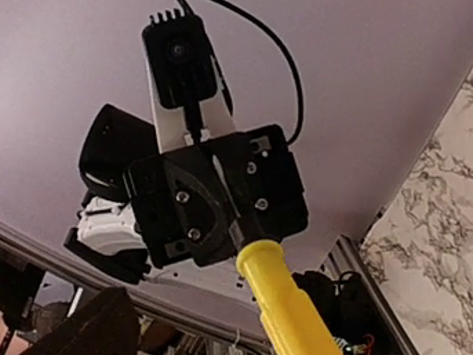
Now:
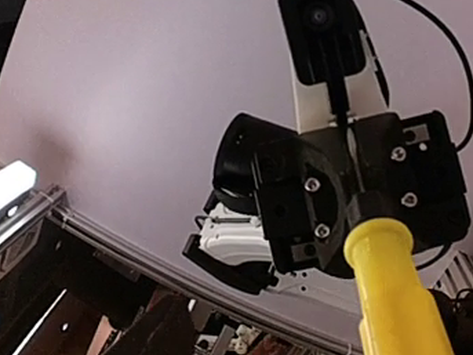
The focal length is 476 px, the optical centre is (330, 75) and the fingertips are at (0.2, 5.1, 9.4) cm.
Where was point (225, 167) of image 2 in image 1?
[91, 155]
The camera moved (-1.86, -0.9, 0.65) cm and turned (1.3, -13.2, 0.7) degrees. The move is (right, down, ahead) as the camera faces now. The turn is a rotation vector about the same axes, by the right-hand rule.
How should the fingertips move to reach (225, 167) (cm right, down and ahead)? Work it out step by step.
In image 1: (91, 155)
Lens distortion: too large to triangulate
Depth by eye ≈ 30.2 cm
Right of the camera ≈ -6.8 cm
Down from the camera ≈ 6.0 cm
From the fingertips = (right, down, depth) − fingertips = (-6.8, 6.0, 30.2) − (0.2, 5.1, 9.4) = (-7.0, 0.9, 20.8) cm
Between the fingers? no
